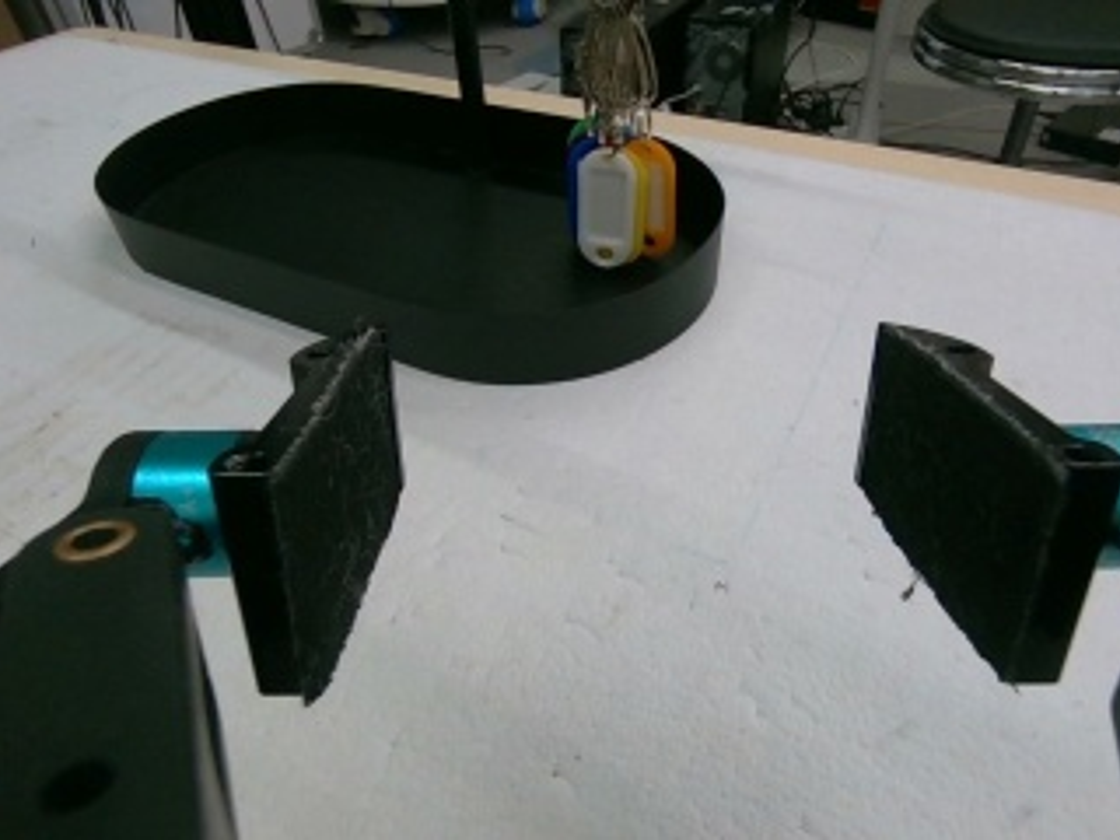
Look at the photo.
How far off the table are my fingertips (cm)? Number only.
8.9
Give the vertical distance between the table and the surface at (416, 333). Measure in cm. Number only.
1.8
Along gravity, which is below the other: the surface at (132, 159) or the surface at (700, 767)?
surface at (700, 767)
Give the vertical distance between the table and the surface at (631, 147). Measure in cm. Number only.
5.5
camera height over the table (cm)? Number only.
17.1
